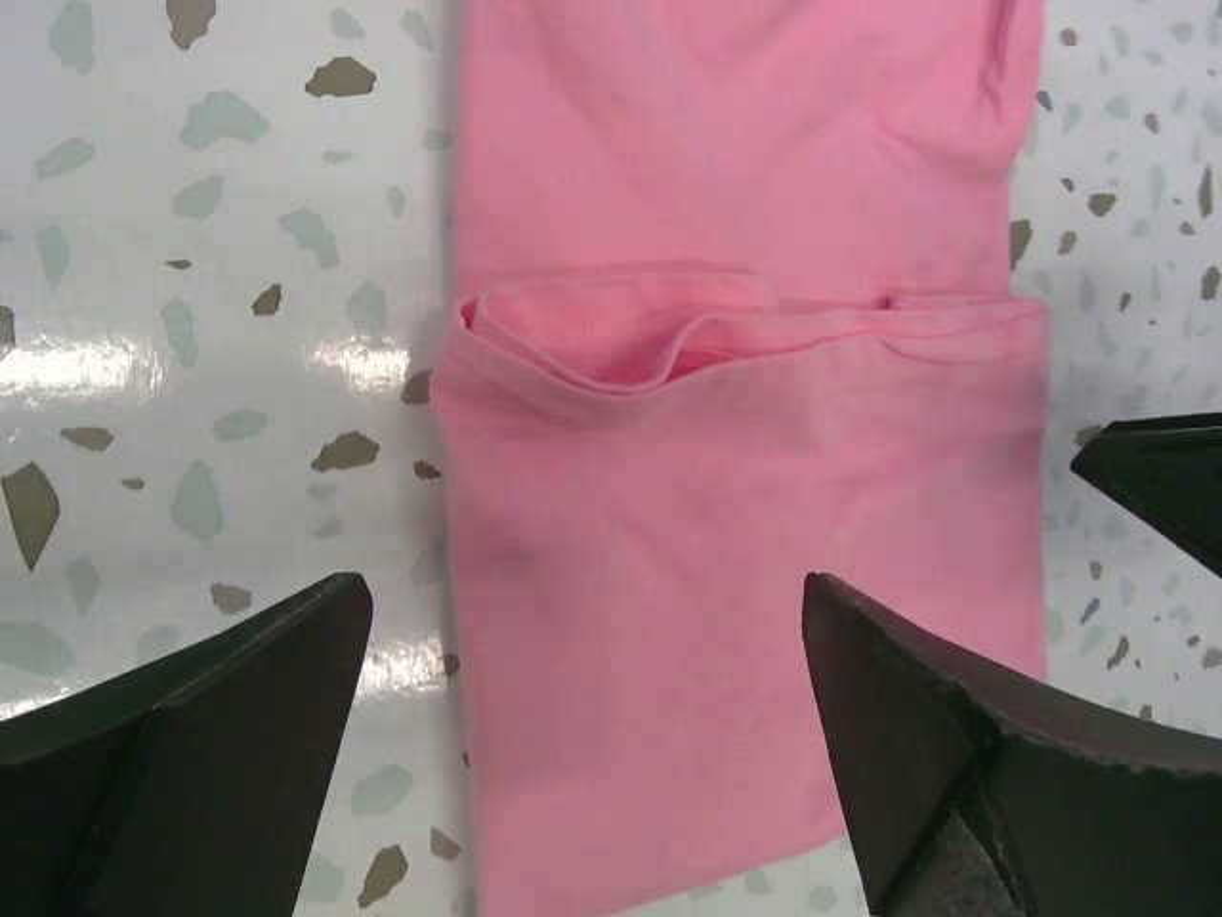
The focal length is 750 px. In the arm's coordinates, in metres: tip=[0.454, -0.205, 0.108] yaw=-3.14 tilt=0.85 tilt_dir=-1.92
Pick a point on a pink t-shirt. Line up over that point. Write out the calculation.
Pink t-shirt: pixel (745, 363)
Where the gripper would land: (487, 528)
Gap right in the image ≈ 0.081 m
Gap up in the image ≈ 0.052 m
Image right, in the arm's axes = (cos(yaw), sin(yaw)) = (cos(-3.14), sin(-3.14)) = (-1.000, -0.002)
Image up, in the arm's axes = (-sin(yaw), cos(yaw)) = (0.002, -1.000)
Move = gap right * image right + gap up * image up = 0.081 * (-1.000, -0.002) + 0.052 * (0.002, -1.000) = (-0.081, -0.052) m
Target = tip + move = (0.454, -0.205) + (-0.081, -0.052) = (0.373, -0.257) m
Distance to move = sqrt((-0.081)^2 + (-0.052)^2) = 0.096 m
Lined up already (within 0.02 m)? 0.096 >= 0.02, so no
